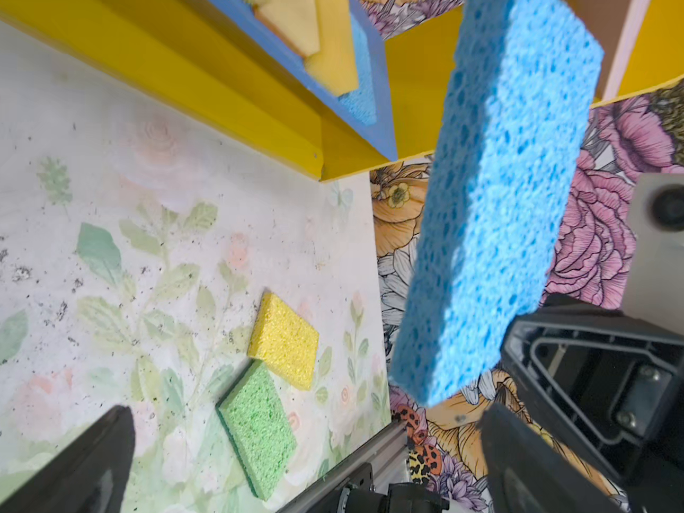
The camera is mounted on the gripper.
In this picture, the blue sponge at (529, 54) is left of the gripper or right? Answer in JSON. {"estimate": "right"}
In this picture, the yellow sponge at (285, 338) is left of the gripper or right? Answer in JSON. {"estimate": "left"}
Looking at this photo, what's the depth of the blue sponge at (529, 54)? Give it in cm. Answer in JSON. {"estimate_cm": 10.8}
As viewed from the wrist camera, by how much is the blue sponge at (529, 54) above or below the gripper's line? Give it in cm. Answer in JSON. Positive means up. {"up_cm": 8.2}
i need the depth for the yellow sponge at (285, 338)
Give it in cm. Answer in JSON. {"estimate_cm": 45.2}
